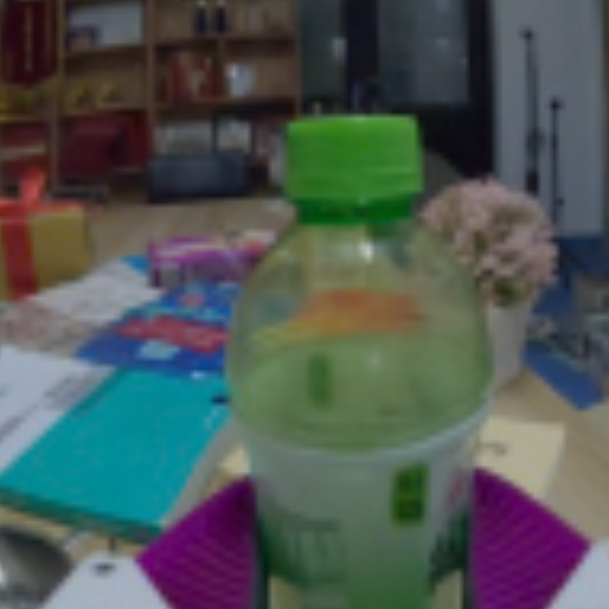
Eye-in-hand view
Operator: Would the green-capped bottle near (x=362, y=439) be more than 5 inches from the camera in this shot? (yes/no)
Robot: no
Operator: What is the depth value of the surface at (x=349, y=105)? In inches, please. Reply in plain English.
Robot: It's roughly 119.4 inches from the lens.
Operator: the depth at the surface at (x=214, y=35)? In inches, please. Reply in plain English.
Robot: 108.0 inches from the camera.
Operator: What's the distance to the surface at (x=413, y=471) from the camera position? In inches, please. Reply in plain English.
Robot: About 3.7 inches from the camera.
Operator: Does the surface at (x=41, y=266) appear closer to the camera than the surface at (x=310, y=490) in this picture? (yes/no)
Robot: no
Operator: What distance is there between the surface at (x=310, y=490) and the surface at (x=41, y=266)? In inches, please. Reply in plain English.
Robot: Straight line: 27.1 inches.
